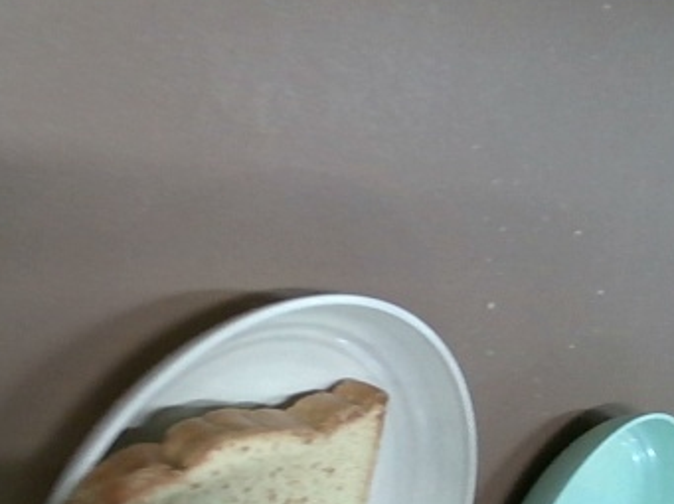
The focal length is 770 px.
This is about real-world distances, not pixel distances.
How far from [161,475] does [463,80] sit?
0.632ft

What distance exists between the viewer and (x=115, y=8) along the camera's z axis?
0.662 ft

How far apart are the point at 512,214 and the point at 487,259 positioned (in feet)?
0.08

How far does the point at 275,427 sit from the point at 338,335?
0.167 ft

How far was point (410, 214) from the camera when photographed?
301 millimetres

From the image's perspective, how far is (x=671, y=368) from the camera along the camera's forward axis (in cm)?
50.7

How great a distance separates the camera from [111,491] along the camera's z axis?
18.1cm

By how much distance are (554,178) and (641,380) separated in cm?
17.8

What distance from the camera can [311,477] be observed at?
240mm

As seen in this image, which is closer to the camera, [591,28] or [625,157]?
[591,28]

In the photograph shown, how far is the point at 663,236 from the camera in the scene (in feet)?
1.50

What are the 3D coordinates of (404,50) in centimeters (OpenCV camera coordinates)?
(2.2, -7.0, 28.1)

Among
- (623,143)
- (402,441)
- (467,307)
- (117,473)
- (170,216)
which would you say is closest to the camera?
(117,473)

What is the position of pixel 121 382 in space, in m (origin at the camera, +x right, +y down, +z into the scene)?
(-0.065, 0.039, 0.222)

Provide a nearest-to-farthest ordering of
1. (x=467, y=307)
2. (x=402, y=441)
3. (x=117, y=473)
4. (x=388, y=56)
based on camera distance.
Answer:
(x=117, y=473) < (x=388, y=56) < (x=402, y=441) < (x=467, y=307)

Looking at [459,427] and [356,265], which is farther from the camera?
[459,427]

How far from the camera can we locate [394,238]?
0.976 ft

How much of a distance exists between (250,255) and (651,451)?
12.95 inches

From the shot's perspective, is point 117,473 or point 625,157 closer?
point 117,473

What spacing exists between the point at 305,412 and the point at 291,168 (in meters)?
0.08

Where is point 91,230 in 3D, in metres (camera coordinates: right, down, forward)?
(-0.068, -0.006, 0.207)

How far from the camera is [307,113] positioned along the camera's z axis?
255 millimetres

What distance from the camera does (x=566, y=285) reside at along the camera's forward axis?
0.39 m
